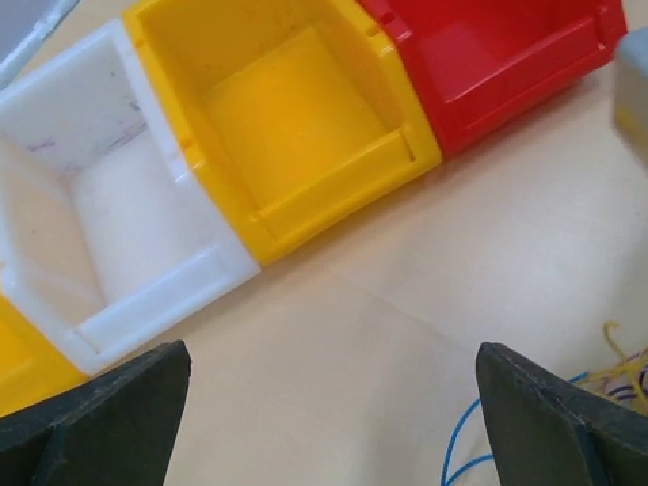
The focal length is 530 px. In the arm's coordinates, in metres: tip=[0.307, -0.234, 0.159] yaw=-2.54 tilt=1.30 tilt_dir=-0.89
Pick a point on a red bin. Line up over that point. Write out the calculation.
Red bin: pixel (491, 35)
Spot straight below the gripper: (417, 429)
Offset right in the image ~ 0.065 m
Offset up in the image ~ 0.249 m
Image right, in the arm's axes = (cos(yaw), sin(yaw)) = (cos(-2.54), sin(-2.54)) = (-0.824, -0.566)
Image up, in the arm's axes = (-sin(yaw), cos(yaw)) = (0.566, -0.824)
Move = offset right * image right + offset up * image up = 0.065 * (-0.824, -0.566) + 0.249 * (0.566, -0.824) = (0.087, -0.242) m
New position = tip + move = (0.307, -0.234) + (0.087, -0.242) = (0.394, -0.476) m
Length of the move = sqrt(0.087**2 + (-0.242)**2) = 0.257 m
Already lined up (within 0.02 m)? 0.257 >= 0.02, so no
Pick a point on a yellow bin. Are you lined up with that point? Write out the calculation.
Yellow bin: pixel (286, 92)
Spot straight below the gripper: (417, 429)
Offset right in the image ~ -0.077 m
Offset up in the image ~ 0.232 m
Image right, in the arm's axes = (cos(yaw), sin(yaw)) = (cos(-2.54), sin(-2.54)) = (-0.824, -0.566)
Image up, in the arm's axes = (-sin(yaw), cos(yaw)) = (0.566, -0.824)
Move = offset right * image right + offset up * image up = -0.077 * (-0.824, -0.566) + 0.232 * (0.566, -0.824) = (0.195, -0.148) m
New position = tip + move = (0.307, -0.234) + (0.195, -0.148) = (0.502, -0.382) m
Length of the move = sqrt(0.195**2 + (-0.148)**2) = 0.245 m
Lined up (within 0.02 m)? 0.245 >= 0.02, so no
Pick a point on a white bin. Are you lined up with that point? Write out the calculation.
White bin: pixel (111, 245)
Spot straight below the gripper: (417, 429)
Offset right in the image ~ -0.203 m
Offset up in the image ~ 0.131 m
Image right, in the arm's axes = (cos(yaw), sin(yaw)) = (cos(-2.54), sin(-2.54)) = (-0.824, -0.566)
Image up, in the arm's axes = (-sin(yaw), cos(yaw)) = (0.566, -0.824)
Move = offset right * image right + offset up * image up = -0.203 * (-0.824, -0.566) + 0.131 * (0.566, -0.824) = (0.241, 0.007) m
New position = tip + move = (0.307, -0.234) + (0.241, 0.007) = (0.548, -0.227) m
Length of the move = sqrt(0.241**2 + 0.007**2) = 0.241 m
Lined up (within 0.02 m)? 0.241 >= 0.02, so no
